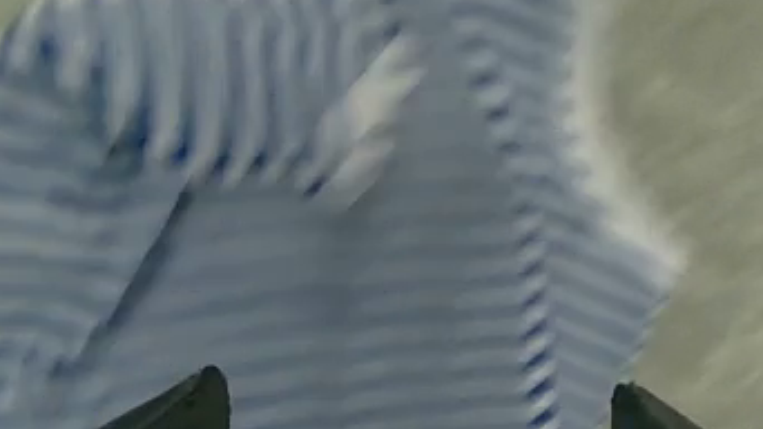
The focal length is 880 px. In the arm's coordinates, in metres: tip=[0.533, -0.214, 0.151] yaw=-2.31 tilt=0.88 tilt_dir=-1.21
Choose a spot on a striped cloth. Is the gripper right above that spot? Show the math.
Striped cloth: pixel (284, 146)
Where the gripper would land: (235, 308)
Offset right in the image ≈ 0.013 m
Offset up in the image ≈ 0.047 m
Image right, in the arm's axes = (cos(yaw), sin(yaw)) = (cos(-2.31), sin(-2.31)) = (-0.674, -0.739)
Image up, in the arm's axes = (-sin(yaw), cos(yaw)) = (0.739, -0.674)
Move = offset right × image right + offset up × image up = 0.013 × (-0.674, -0.739) + 0.047 × (0.739, -0.674) = (0.026, -0.041) m
Goal = tip + move = (0.533, -0.214) + (0.026, -0.041) = (0.559, -0.255) m
Length of the move = √(0.026² + (-0.041)²) = 0.049 m
Lined up (within 0.02 m)? 0.049 ≥ 0.02, so no
